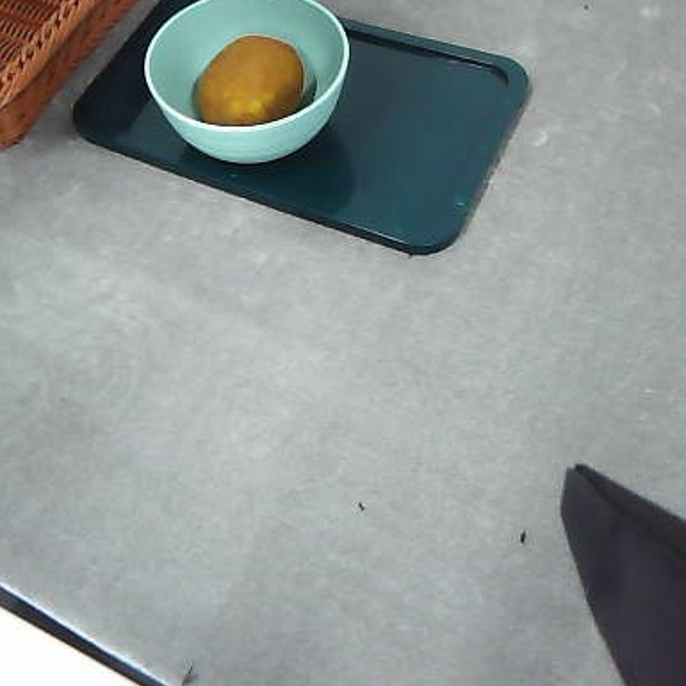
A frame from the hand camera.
[INFO] the dark rectangular tray at (414, 161) L/R: Right.
[INFO] estimated depth of the dark rectangular tray at (414, 161): 48.9 cm.
